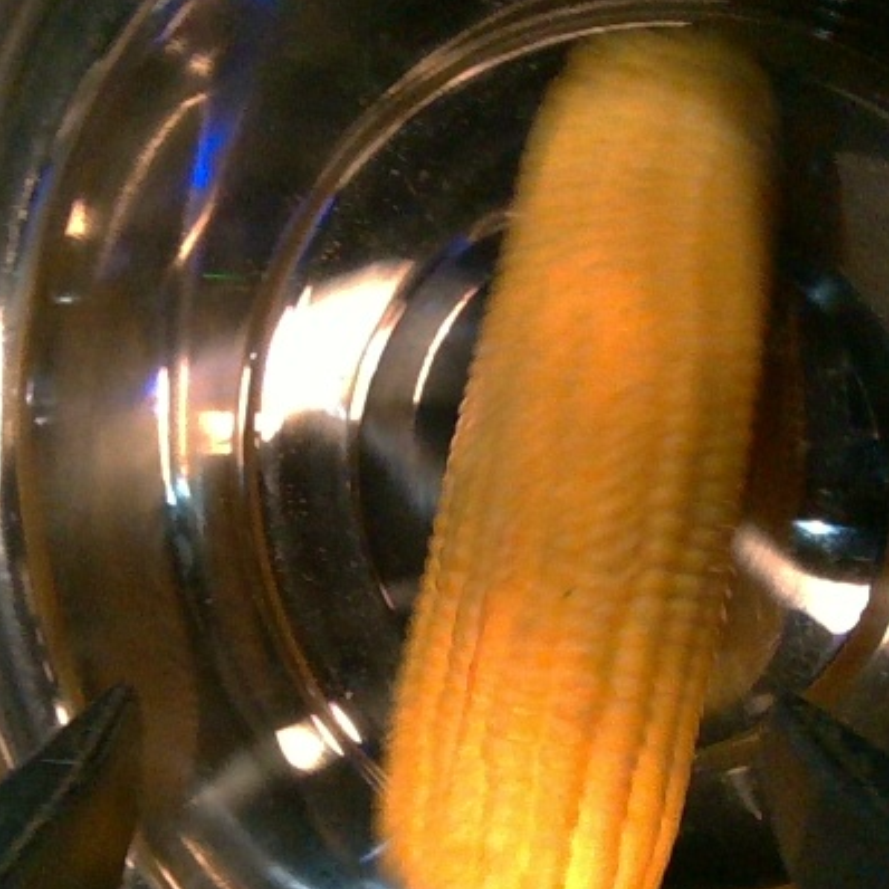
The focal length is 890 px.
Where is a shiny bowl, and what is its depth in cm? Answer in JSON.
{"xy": [112, 421], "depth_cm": 21.9}
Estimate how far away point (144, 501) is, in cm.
22.7
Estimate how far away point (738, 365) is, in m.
0.137
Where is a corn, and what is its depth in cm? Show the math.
Location: (601, 512)
Endpoints: (450, 463), (735, 528)
Size in the image = sqrt((735 - 450)^2 + (528 - 463)^2) = 292 px
True size ≈ 4.7 cm
Distance = focal length * true size / size in the image = 890 * 4.7 / 292 = 14.3 cm
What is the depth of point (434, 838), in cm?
15.5
